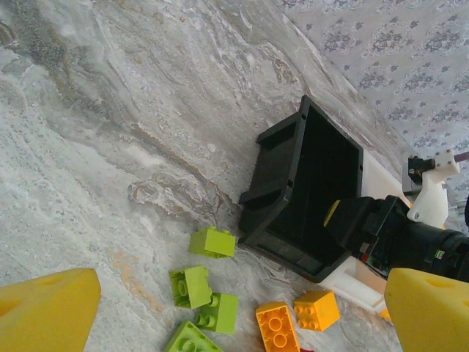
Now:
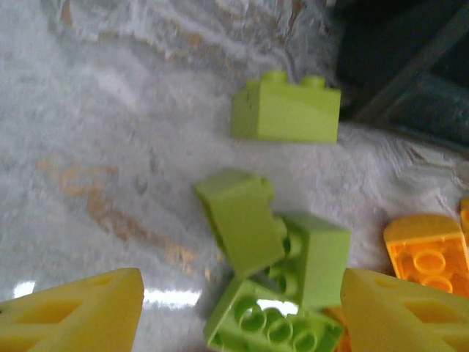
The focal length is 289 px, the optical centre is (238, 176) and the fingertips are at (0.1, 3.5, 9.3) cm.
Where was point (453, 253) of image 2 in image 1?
[285, 319]
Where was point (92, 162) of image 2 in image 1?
[129, 253]
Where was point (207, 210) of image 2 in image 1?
[175, 283]
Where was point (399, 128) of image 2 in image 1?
[262, 249]
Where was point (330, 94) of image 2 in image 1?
[231, 237]
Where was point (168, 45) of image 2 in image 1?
[169, 210]
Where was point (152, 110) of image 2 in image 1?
[158, 234]
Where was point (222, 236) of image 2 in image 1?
[180, 294]
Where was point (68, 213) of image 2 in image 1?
[112, 276]
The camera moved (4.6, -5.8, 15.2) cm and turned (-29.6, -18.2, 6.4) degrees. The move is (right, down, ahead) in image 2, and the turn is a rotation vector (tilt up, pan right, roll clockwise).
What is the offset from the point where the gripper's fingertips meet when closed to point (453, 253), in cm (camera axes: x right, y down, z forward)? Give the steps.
Same point in image 1: (285, 319)
Lens distortion: small
Without the rotation = (285, 319) rotated by (29.6, 18.2, -6.4) degrees = (387, 153)
Disparity in y = 153 - 253 = -100 px
Pixels from centre = 153 - 176 = -23 px
Depth = (focal length * move down - pixels from centre * move ahead) / disparity = (289 * (-5.8) - (-23) * 15.2) / (-100) = (-1676.2 - (-349.6)) / (-100) = -1326.6 / (-100) = 13.3 cm
Right of the camera ~ 10.1 cm
Down from the camera ~ 3.6 cm
Offset = (right, down, depth) - fingertips = (10.1, 3.6, 13.3) - (0.1, 3.5, 9.3) = (10.0, 0.1, 4.0) cm
Would closing now pinch that exact spot? no
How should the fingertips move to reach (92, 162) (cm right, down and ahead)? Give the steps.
Same point in image 1: (129, 253)
Lens distortion: small
Without the rotation = (129, 253) rotated by (29.6, 18.2, -6.4) degrees = (228, 105)
Disparity in x = 228 - 92 = 136 px
Pixels from centre = 228 - 238 = -10 px
Depth = (focal length * move right - pixels from centre * move ahead) / disparity = (289 * 4.6 - (-10) * 15.2) / 136 = (1329.4 - (-152)) / 136 = 1481.4 / 136 = 10.9 cm
Right of the camera = (x - centre x) * depth / focal length = (92 - 238) * 10.9 / 289 = -5.5 cm
Down from the camera = (y - centre y) * depth / focal length = (162 - 176) * 10.9 / 289 = -0.5 cm
Offset = (right, down, depth) - fingertips = (-5.5, -0.5, 10.9) - (0.1, 3.5, 9.3) = (-5.6, -4.0, 1.6) cm
Would closing now pinch that exact spot? no
